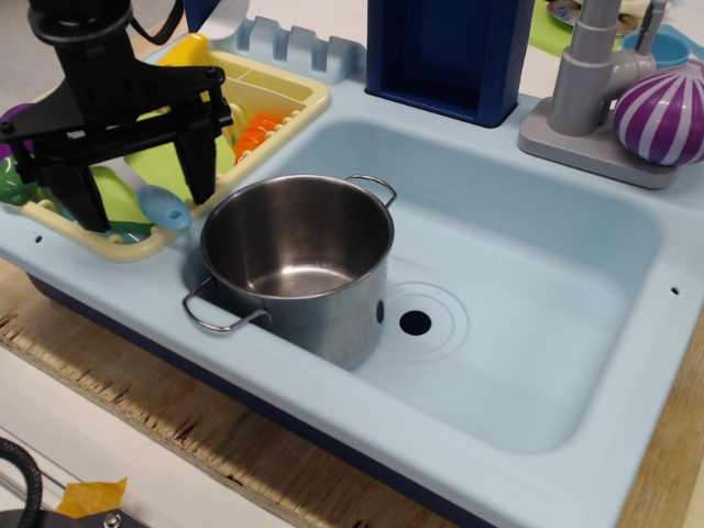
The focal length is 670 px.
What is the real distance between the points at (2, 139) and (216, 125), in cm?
9.4
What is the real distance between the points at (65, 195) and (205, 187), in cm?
6.7
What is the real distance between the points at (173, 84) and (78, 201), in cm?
7.1
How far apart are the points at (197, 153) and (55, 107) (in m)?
0.064
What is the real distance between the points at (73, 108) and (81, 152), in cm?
2.0
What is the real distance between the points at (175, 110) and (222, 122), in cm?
2.3
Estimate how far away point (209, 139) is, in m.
0.319
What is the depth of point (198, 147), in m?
0.320
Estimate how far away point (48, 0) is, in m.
0.249
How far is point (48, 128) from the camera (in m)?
0.287
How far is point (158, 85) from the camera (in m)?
0.305
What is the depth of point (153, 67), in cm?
31.3
